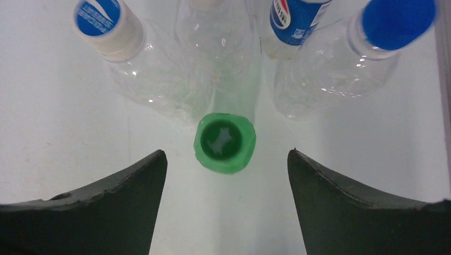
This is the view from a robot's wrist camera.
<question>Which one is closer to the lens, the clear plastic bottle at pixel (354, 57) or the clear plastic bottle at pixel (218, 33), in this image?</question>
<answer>The clear plastic bottle at pixel (354, 57)</answer>
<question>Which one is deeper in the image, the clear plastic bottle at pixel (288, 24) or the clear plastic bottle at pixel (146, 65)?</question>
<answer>The clear plastic bottle at pixel (288, 24)</answer>
